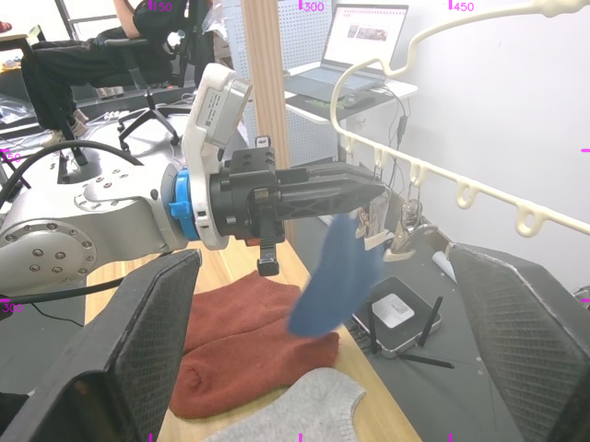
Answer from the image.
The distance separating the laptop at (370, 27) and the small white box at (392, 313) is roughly 93.9 centimetres.
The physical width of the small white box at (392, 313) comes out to 9.7 centimetres.
